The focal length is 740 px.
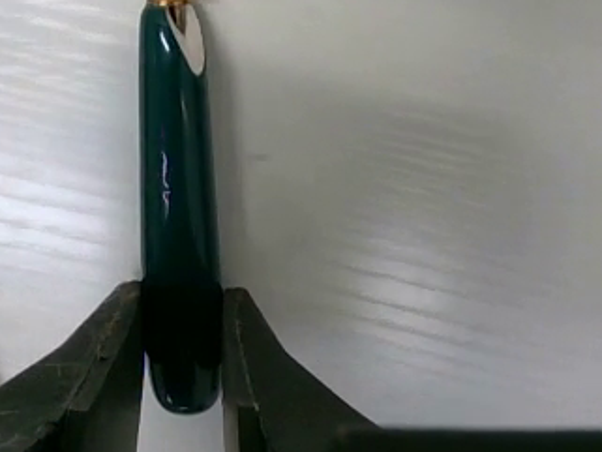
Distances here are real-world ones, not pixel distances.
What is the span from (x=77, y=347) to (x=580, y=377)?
4.40 inches

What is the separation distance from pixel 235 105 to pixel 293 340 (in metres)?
0.053

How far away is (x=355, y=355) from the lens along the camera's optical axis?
160mm

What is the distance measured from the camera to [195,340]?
0.458 ft

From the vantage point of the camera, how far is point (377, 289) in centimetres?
15.4

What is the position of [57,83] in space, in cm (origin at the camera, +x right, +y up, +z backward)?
(-4.5, 2.6, -13.1)

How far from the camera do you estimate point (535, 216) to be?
0.489ft

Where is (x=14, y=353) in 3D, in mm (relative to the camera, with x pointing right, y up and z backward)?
(-62, -28, -155)

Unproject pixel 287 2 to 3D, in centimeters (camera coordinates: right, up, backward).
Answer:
(-0.2, 3.9, -12.8)

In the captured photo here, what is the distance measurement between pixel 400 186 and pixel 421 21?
0.102ft

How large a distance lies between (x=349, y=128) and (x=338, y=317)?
0.041 meters

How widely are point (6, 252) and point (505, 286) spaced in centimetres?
10.2

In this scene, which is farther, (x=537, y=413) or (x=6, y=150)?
(x=537, y=413)

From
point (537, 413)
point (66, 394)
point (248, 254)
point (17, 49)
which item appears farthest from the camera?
point (537, 413)

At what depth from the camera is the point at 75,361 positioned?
0.326ft

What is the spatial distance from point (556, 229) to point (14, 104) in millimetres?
107

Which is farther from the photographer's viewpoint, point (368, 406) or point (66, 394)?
point (368, 406)

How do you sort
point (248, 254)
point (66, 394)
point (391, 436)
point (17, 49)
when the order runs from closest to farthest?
point (391, 436) → point (66, 394) → point (17, 49) → point (248, 254)

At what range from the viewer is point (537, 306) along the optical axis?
0.158 meters

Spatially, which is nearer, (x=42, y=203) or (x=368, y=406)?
(x=42, y=203)

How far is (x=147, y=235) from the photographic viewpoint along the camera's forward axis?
135 millimetres

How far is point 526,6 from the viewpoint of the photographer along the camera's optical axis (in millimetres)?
132

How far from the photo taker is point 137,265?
14.8 centimetres
